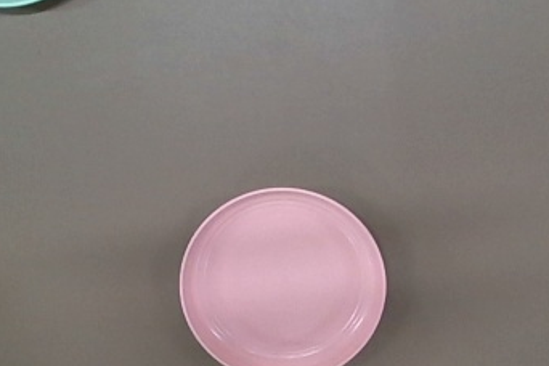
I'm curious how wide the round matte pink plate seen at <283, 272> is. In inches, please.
Just about 7.7 in.

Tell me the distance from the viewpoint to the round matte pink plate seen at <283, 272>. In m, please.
Close to 0.617 m.

